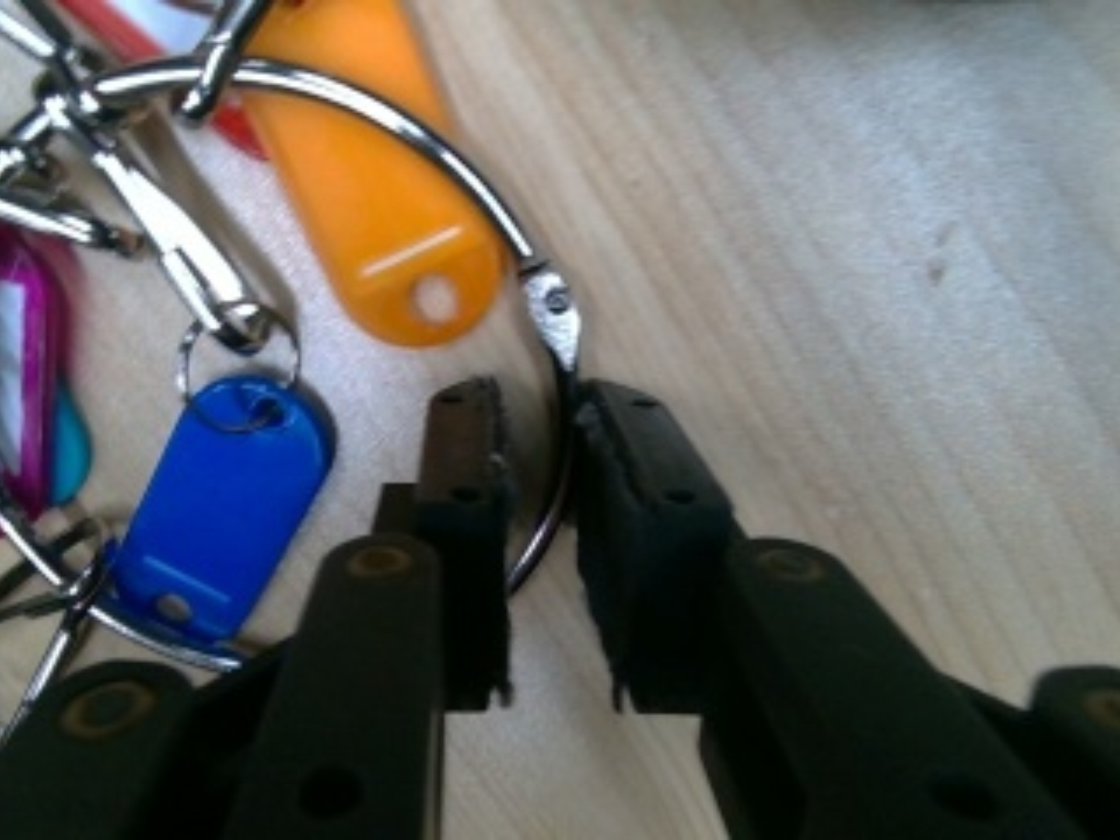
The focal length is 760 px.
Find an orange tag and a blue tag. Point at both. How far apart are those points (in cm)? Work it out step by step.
Orange tag: pixel (383, 194), depth ≈ 9.3 cm
Blue tag: pixel (225, 502), depth ≈ 11.1 cm
Gap across the image ≈ 4.7 cm
Depth gap = 11.1 − 9.3 = 1.8 cm
Distance = √(gap across the image² + depth gap²) = √(4.7² + 1.8²) = 5.0 cm
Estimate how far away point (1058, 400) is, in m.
0.10
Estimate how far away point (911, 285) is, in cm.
9.8
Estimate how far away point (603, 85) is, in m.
0.09
